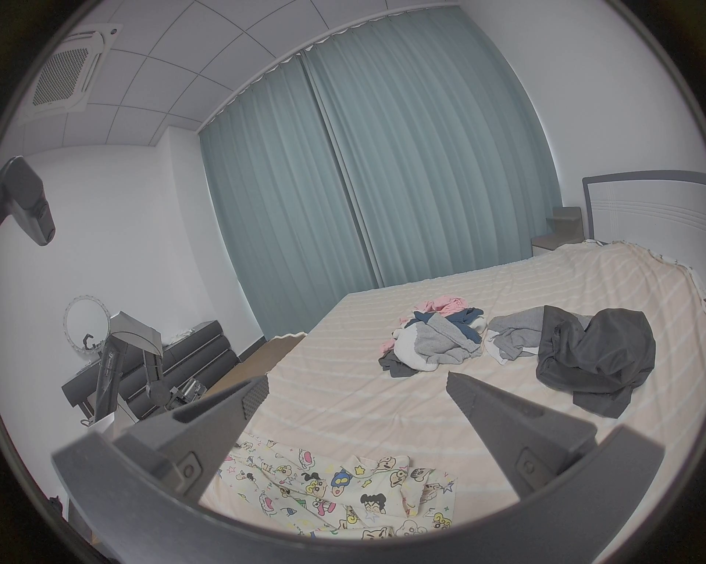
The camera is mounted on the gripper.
Input: Range to the spot at pixel x=234, y=241, in feet? A rough figure will do. Return JSON.
Output: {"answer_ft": 6}
Input: distance the spot at pixel x=293, y=216 and the spot at pixel x=288, y=379
[feet] A rough figure will do. Return JSON.
Output: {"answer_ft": 5}
Input: How far from the camera would you say the spot at pixel x=219, y=365 is, in feet? A rough figure will do. Return JSON.
Output: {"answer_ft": 5}
Input: Give me the depth of the spot at pixel x=338, y=231. [feet] A rough figure will do. Return JSON.
Output: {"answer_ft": 5}
Input: Would you say the spot at pixel x=288, y=379 or the spot at pixel x=254, y=193 is farther from the camera? Return JSON.
Output: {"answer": "spot at pixel x=254, y=193"}
Input: Please report the distance between the lens and the spot at pixel x=293, y=216. [feet] A rough figure will do. Return JSON.
Output: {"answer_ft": 6}
Input: How far back from the lens is the spot at pixel x=350, y=286, in feet? A rough figure will do. Return JSON.
Output: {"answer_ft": 6}
